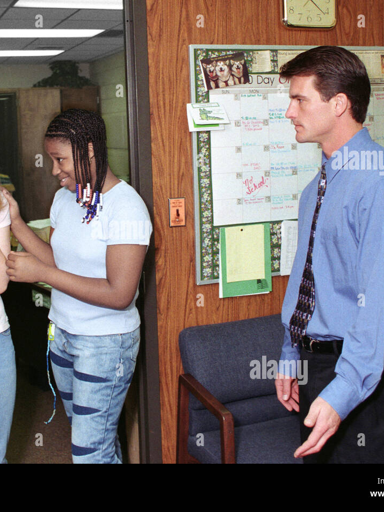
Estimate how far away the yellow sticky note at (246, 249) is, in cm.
263.9
